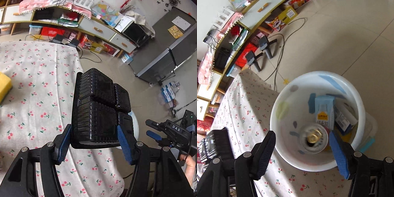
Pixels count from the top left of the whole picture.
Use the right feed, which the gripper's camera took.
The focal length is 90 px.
By what amount is the spot at (343, 33) deeper than the spot at (377, 155)?
A) 41.5 centimeters
B) 25.7 centimeters
C) 67.0 centimeters
B)
What depth would a depth sensor at the camera report for the white trash bin seen at (278, 130)?
A) 23.2 centimeters
B) 12.7 centimeters
A)
How much extra depth does the spot at (265, 178) have over the spot at (250, 158)?
A) 1.6 centimeters
B) 12.9 centimeters
C) 3.2 centimeters
D) 6.4 centimeters
B)
Which has the larger distance to the camera, the spot at (366, 34) or the spot at (310, 180)?
A) the spot at (366, 34)
B) the spot at (310, 180)
A)
I'd like the distance from the camera to the spot at (320, 76).
A) 97.6 centimeters
B) 21.7 centimeters
C) 46.0 centimeters
B)
